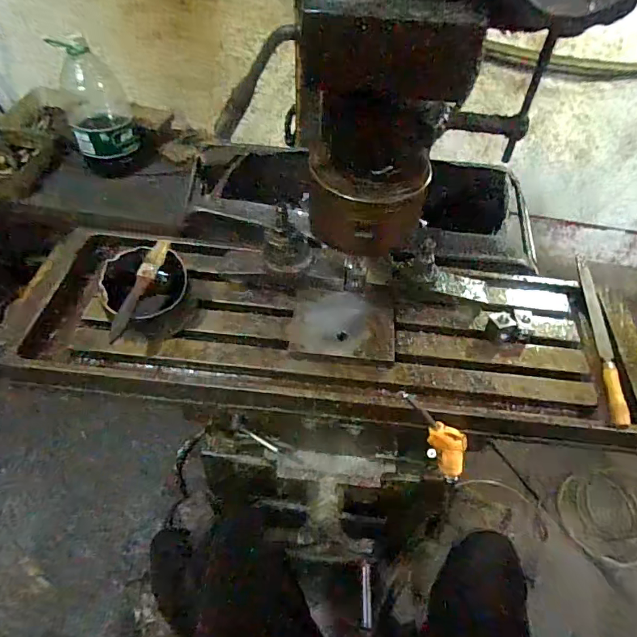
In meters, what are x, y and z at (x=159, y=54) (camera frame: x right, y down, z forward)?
(-0.556, -0.926, 1.605)

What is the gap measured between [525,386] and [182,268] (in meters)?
0.45

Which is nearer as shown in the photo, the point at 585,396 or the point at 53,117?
the point at 585,396

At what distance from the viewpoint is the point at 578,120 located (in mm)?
1480

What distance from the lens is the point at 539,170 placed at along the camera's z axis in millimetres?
1625

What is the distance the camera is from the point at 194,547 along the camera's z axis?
36.88 inches

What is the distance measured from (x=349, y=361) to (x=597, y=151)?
5.062 feet

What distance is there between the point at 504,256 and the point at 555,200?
1306 mm

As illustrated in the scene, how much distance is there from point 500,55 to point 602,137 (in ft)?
1.59

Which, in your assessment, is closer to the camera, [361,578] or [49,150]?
[361,578]

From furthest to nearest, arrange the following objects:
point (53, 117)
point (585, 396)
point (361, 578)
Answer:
point (53, 117) > point (361, 578) > point (585, 396)

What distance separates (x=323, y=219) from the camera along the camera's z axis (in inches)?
22.10

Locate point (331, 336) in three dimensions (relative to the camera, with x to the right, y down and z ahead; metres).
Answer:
(0.016, 0.023, 0.549)

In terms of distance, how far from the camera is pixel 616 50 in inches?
52.87

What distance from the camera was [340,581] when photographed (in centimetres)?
61.4

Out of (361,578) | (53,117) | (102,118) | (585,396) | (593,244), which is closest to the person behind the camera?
(585,396)

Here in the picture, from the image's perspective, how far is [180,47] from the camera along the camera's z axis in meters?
1.58

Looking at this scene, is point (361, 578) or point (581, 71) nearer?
point (361, 578)

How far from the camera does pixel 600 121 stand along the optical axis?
1472 mm

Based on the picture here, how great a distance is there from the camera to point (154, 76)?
1647 millimetres

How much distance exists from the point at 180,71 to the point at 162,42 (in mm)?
98

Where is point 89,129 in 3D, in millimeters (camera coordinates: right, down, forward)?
(-666, -549, 1335)

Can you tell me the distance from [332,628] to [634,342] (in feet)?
1.85
